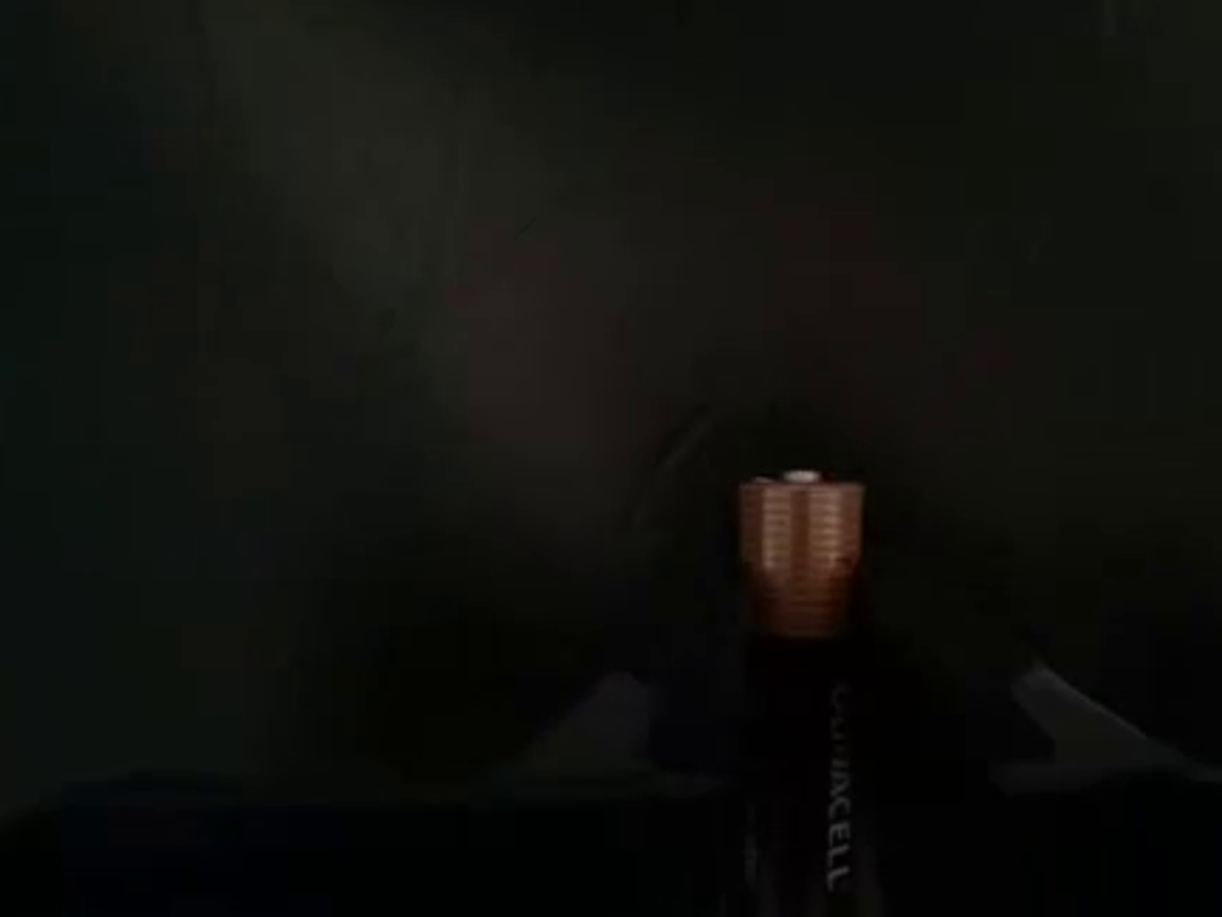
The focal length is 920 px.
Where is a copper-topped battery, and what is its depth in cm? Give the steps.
Position in the image: (797, 509)
Opposite edges: (801, 472), (801, 639)
Apparent size = 639 - 472 = 167 px
True size ≈ 1.6 cm
Distance = focal length * true size / apparent size = 920 * 1.6 / 167 = 8.8 cm
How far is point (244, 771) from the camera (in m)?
0.096
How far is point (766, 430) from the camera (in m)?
0.094
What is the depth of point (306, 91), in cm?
9.5
